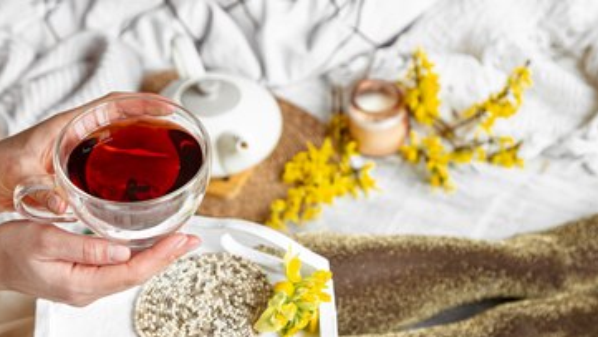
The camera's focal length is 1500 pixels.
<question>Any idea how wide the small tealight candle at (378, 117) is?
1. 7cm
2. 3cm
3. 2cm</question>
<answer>1</answer>
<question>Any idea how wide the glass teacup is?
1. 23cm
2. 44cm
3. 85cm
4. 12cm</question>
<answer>4</answer>
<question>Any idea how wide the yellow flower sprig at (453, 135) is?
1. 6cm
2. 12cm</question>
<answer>2</answer>
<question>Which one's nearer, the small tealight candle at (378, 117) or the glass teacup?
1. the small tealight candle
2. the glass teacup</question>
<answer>2</answer>
